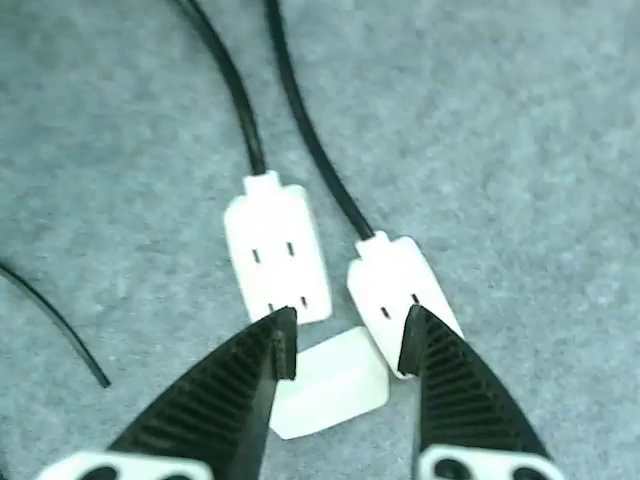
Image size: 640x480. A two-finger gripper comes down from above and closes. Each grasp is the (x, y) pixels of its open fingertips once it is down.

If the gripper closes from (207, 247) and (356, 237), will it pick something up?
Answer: Yes

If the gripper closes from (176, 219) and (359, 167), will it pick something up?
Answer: Yes

